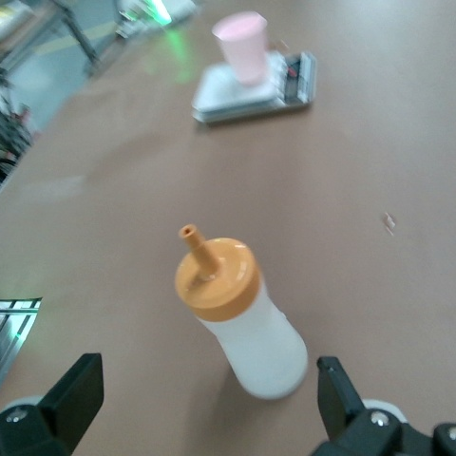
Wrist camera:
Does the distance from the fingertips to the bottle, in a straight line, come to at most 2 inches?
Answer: no
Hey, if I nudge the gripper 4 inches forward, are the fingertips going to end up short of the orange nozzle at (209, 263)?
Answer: no
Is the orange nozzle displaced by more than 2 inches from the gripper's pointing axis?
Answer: no
